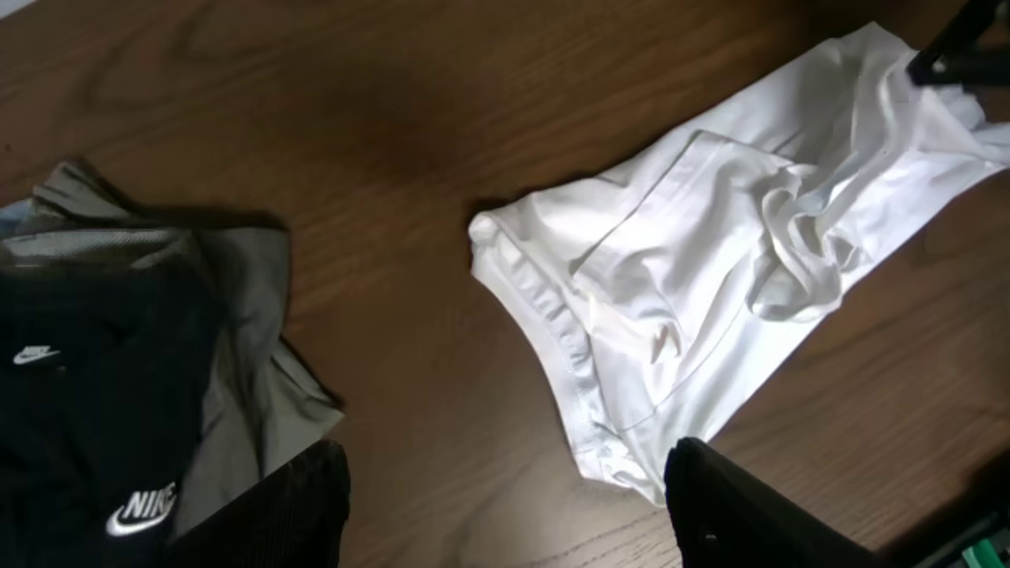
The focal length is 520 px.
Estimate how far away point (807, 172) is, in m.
0.39
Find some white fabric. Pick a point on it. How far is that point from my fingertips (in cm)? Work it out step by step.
Where the fingertips would meet: pixel (503, 466), depth ≈ 9.5 cm
White fabric: pixel (668, 267), depth ≈ 39.1 cm
Ahead = object depth − fingertip depth = 39.1 − 9.5 = 29.6 cm
Right of the fingertips ≈ 12.2 cm
Down from the fingertips ≈ -4.7 cm
Straight-line distance = √(ahead² + right² + down²) = √(29.6² + 12.2² + (-4.7)²) = 32.4 cm
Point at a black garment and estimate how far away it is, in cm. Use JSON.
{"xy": [106, 330], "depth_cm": 29.0}
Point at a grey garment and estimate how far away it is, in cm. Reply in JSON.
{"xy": [272, 412], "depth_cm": 35.9}
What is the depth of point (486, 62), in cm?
42.3
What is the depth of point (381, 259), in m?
0.41
